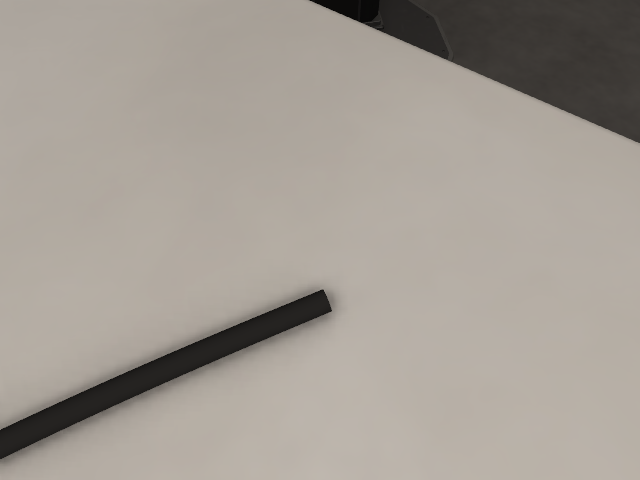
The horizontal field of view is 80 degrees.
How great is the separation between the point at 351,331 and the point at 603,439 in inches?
4.58

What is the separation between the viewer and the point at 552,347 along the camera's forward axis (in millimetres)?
182

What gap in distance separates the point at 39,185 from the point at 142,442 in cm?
16.7

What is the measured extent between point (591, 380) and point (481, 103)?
0.559 feet

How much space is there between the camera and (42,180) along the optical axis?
0.237m

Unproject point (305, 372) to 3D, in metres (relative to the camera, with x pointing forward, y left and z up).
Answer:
(0.182, 0.007, -0.063)

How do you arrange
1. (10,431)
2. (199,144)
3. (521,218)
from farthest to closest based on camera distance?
(199,144), (521,218), (10,431)

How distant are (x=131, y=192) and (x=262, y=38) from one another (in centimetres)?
15.0

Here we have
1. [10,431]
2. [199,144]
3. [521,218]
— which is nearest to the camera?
[10,431]

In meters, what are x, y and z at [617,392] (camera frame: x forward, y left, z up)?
(0.173, -0.134, -0.069)

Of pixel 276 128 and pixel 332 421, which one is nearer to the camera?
pixel 332 421

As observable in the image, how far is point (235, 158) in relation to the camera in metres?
0.238

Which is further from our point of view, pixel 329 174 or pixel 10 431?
pixel 329 174

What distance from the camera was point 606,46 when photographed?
1.299 m

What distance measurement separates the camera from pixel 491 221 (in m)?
0.212

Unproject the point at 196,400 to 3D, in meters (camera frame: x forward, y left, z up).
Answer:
(0.179, 0.057, -0.075)

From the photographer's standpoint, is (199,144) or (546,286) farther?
(199,144)

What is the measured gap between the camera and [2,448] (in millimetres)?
163

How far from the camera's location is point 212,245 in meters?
0.213

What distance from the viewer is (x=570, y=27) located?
1346mm

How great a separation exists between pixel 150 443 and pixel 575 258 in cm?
22.6

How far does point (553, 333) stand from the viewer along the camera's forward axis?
0.607 feet
